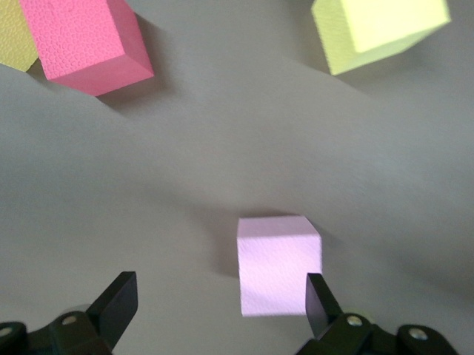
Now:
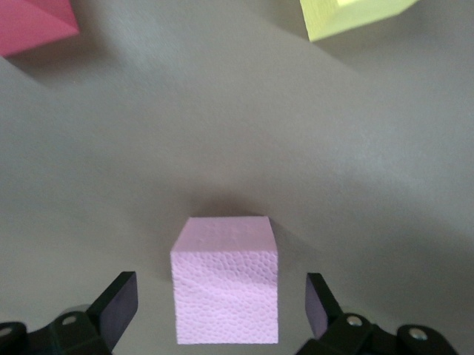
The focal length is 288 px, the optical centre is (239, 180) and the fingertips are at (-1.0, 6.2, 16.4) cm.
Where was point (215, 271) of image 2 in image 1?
[272, 253]
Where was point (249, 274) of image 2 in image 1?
[299, 254]
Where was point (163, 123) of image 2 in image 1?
[218, 144]
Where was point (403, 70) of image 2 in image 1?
[407, 94]
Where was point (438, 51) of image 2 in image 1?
[434, 79]
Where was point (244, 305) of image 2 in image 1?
[296, 281]
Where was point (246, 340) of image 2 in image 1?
[298, 312]
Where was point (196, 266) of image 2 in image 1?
[256, 249]
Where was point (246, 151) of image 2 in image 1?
[284, 163]
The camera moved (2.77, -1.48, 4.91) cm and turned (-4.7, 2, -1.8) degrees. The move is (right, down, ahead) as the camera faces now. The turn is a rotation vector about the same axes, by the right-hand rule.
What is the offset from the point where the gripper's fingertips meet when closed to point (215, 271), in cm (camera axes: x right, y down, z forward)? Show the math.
In image 1: (272, 253)
Lens distortion: small
With the camera's turn undone = (272, 253) rotated by (4.7, -2, 1.8) degrees = (259, 229)
Disparity in x = 259 - 215 = 44 px
Pixels from centre = 259 - 239 = 20 px
Depth = (focal length · move right - pixels from centre · move ahead) / disparity = (288 · 2.77 - 20 · 4.91) / 44 = (797.76 - 98.2) / 44 = 699.56 / 44 = 15.9 cm
Right of the camera = (x - centre x) · depth / focal length = (215 - 239) · 15.9 / 288 = -1.3 cm
Down from the camera = (y - centre y) · depth / focal length = (271 - 180) · 15.9 / 288 = 5.0 cm
From the fingertips = (right, down, depth) - fingertips = (-1.3, 5.0, 15.9) - (-1.0, 6.2, 16.4) = (-0.3, -1.2, -0.5) cm
If I closed now, would that point be between the fingertips? maybe
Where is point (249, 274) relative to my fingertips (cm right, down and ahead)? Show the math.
In image 1: (299, 254)
Lens distortion: small
With the camera's turn undone = (299, 254) rotated by (4.7, -2, 1.8) degrees = (286, 231)
Disparity in y = 231 - 274 = -43 px
Pixels from centre = 231 - 180 = 51 px
Depth = (focal length · move down - pixels from centre · move ahead) / disparity = (288 · (-1.48) - 51 · 4.91) / (-43) = (-426.24 - 250.41) / (-43) = -676.65 / (-43) = 15.7 cm
Right of the camera = (x - centre x) · depth / focal length = (249 - 239) · 15.7 / 288 = 0.5 cm
Down from the camera = (y - centre y) · depth / focal length = (274 - 180) · 15.7 / 288 = 5.1 cm
From the fingertips = (right, down, depth) - fingertips = (0.5, 5.1, 15.7) - (-1.0, 6.2, 16.4) = (1.5, -1.1, -0.7) cm
If I closed now, would that point be between the fingertips? maybe
